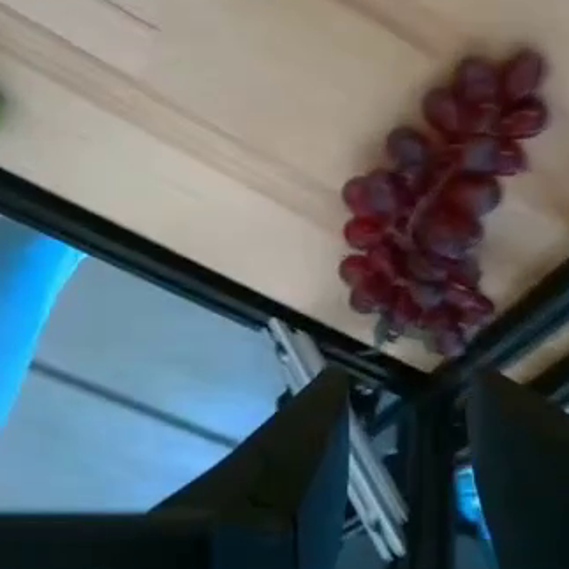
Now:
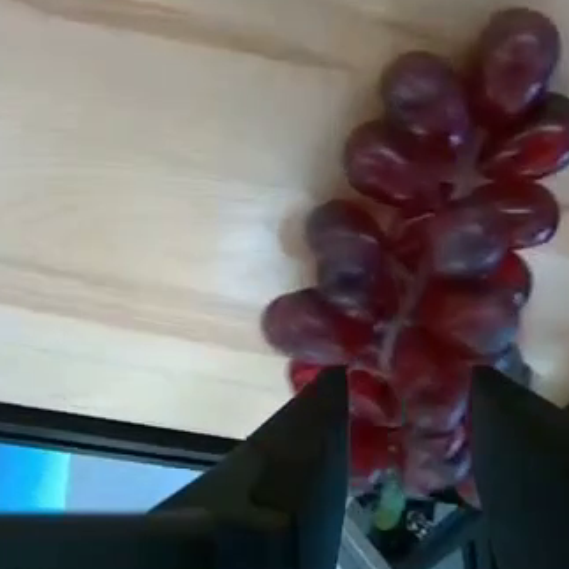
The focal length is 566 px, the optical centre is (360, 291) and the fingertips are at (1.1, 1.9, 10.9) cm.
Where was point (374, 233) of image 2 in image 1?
[429, 146]
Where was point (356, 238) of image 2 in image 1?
[419, 146]
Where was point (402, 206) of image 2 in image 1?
[449, 135]
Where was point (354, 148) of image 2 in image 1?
[432, 99]
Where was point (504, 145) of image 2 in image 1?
[506, 116]
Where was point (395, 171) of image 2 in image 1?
[452, 116]
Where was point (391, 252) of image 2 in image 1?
[435, 159]
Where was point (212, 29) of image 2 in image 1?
[382, 16]
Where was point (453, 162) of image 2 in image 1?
[481, 119]
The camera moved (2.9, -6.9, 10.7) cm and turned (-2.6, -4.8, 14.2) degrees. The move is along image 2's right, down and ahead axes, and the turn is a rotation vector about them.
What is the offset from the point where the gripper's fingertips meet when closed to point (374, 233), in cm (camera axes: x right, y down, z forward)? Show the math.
Match in image 1: (429, 146)
Lens distortion: small
Corrected for the turn = (429, 146) rotated by (2.6, 4.8, -14.2) degrees = (436, 98)
Shift in y = 98 - 233 = -135 px
Pixels from centre = 98 - 291 = -193 px
Depth = (focal length * move down - pixels from centre * move ahead) / shift = (566 * (-6.9) - (-193) * 10.7) / (-135) = (-3905.4 - (-2065.1)) / (-135) = -1840.3 / (-135) = 13.6 cm
Right of the camera = (x - centre x) * depth / focal length = (374 - 360) * 13.6 / 566 = 0.3 cm
Down from the camera = (y - centre y) * depth / focal length = (233 - 291) * 13.6 / 566 = -1.4 cm
Offset = (right, down, depth) - fingertips = (0.3, -1.4, 13.6) - (1.1, 1.9, 10.9) = (-0.8, -3.3, 2.7) cm
Between the fingers? no
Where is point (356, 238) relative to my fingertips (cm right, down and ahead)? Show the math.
Match in image 1: (419, 146)
Lens distortion: small
Corrected for the turn = (419, 146) rotated by (2.6, 4.8, -14.2) degrees = (426, 101)
Shift in y = 101 - 238 = -137 px
Pixels from centre = 101 - 291 = -190 px
Depth = (focal length * move down - pixels from centre * move ahead) / shift = (566 * (-6.9) - (-190) * 10.7) / (-137) = (-3905.4 - (-2033)) / (-137) = -1872.4 / (-137) = 13.7 cm
Right of the camera = (x - centre x) * depth / focal length = (356 - 360) * 13.7 / 566 = -0.1 cm
Down from the camera = (y - centre y) * depth / focal length = (238 - 291) * 13.7 / 566 = -1.3 cm
Offset = (right, down, depth) - fingertips = (-0.1, -1.3, 13.7) - (1.1, 1.9, 10.9) = (-1.2, -3.2, 2.8) cm
Between the fingers? no
